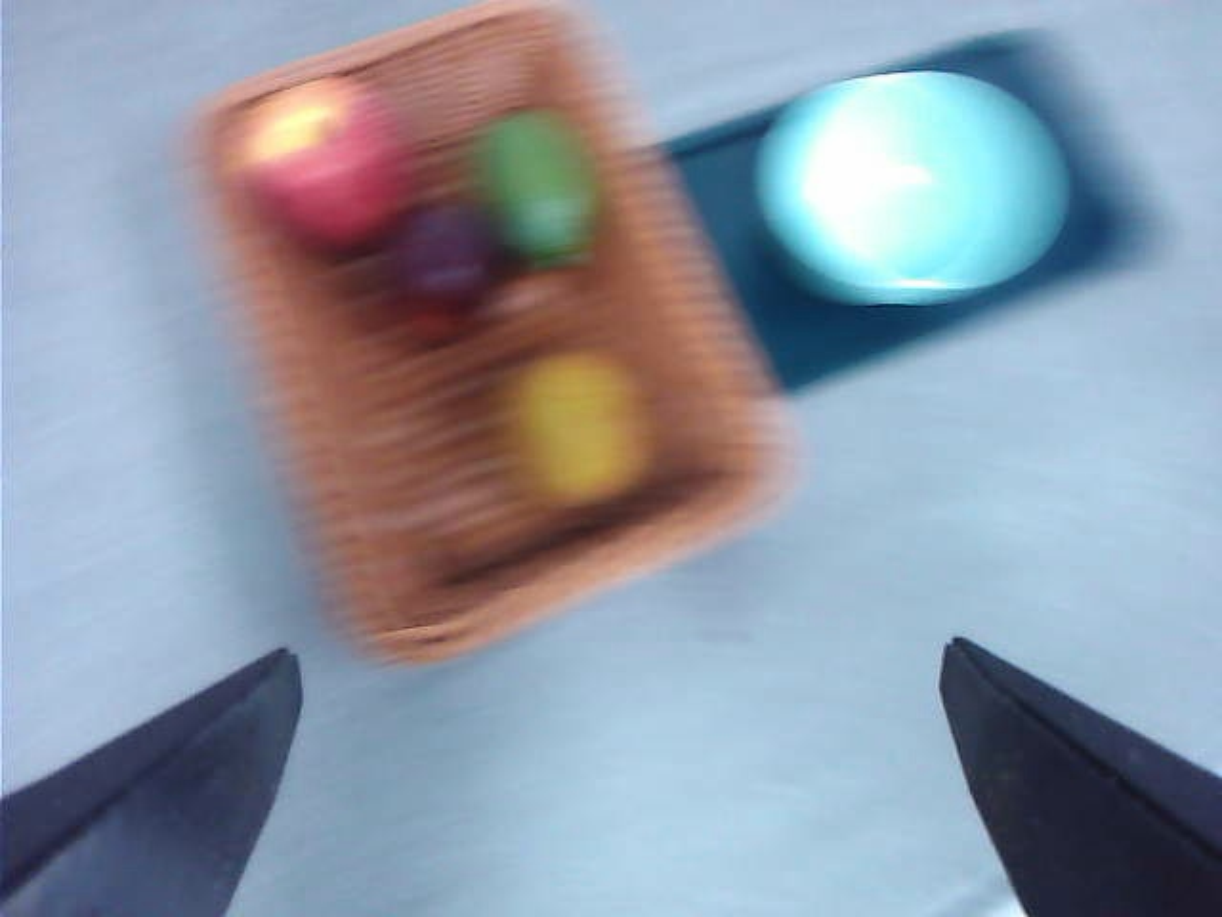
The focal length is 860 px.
What's the span of the teal bowl at pixel [913, 190] along its longest direction? Roughly 181 mm.
need width of the teal bowl at pixel [913, 190] Around 123 mm across.
If I'm looking through this camera, how far away is the basket at pixel [443, 562]? Depth: 410 mm.
